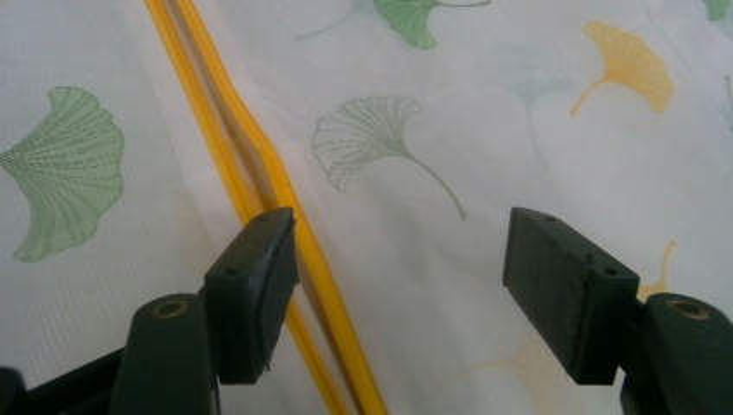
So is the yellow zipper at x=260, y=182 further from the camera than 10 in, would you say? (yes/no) no
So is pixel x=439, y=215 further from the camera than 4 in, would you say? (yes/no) yes
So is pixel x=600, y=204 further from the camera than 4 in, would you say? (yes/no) yes
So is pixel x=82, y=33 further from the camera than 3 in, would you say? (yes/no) yes
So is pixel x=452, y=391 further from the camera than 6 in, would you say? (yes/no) no
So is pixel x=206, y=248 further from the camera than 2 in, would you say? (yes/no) yes
